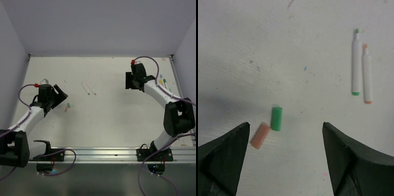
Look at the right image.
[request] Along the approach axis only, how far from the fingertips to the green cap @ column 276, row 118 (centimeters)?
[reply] 4.0
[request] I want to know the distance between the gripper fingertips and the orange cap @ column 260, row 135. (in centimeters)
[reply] 7.1
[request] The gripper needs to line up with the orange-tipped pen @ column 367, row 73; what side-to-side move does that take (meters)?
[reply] right: 0.138
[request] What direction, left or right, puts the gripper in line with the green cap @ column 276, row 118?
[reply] left
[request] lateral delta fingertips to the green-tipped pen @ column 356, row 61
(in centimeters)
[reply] right: 11.2
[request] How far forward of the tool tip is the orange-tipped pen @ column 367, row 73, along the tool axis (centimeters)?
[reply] 14.6
